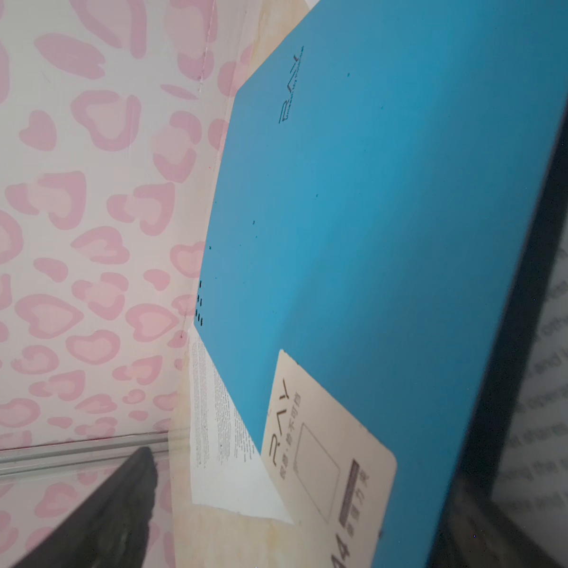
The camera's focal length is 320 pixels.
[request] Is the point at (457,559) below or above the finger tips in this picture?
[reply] below
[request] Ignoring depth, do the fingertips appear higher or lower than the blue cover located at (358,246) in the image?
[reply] lower
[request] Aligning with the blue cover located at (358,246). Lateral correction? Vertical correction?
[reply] right 29mm, up 46mm
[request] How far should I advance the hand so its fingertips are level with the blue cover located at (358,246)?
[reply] 49mm
